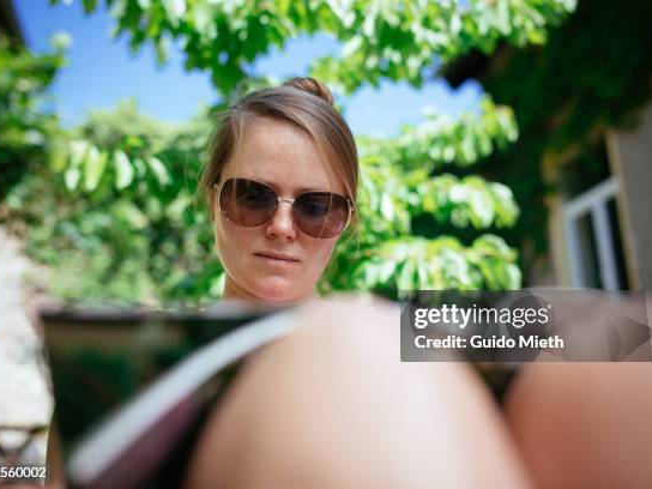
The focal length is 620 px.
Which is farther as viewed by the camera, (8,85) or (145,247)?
(145,247)

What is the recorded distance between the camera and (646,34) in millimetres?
5570

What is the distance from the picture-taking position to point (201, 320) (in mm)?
546

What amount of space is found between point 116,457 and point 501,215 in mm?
2562

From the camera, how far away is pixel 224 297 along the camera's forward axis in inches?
46.3

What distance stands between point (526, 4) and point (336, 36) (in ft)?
3.42

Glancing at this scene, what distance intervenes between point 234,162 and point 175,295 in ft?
6.81

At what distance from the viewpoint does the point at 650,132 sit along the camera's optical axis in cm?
560

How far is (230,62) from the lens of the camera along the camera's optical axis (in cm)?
247

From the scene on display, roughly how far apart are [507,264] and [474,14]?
1172mm

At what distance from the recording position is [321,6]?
2.31m

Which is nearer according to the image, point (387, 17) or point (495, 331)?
point (495, 331)

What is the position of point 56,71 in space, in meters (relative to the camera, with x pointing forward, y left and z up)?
(7.16, 3.09, 1.99)

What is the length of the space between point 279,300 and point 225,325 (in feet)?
1.77

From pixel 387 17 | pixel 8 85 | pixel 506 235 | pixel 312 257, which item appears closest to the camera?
pixel 312 257

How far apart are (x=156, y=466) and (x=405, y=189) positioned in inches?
84.4

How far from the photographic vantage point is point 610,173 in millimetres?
6452

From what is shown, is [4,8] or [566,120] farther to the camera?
[4,8]

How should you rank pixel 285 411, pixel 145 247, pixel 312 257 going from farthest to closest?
pixel 145 247
pixel 312 257
pixel 285 411

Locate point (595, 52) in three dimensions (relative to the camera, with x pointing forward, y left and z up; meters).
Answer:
(6.07, -2.65, 1.89)

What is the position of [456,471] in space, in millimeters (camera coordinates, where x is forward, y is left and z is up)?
(410, -86, -151)

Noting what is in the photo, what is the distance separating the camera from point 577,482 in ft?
1.64

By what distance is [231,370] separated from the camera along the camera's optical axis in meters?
0.49
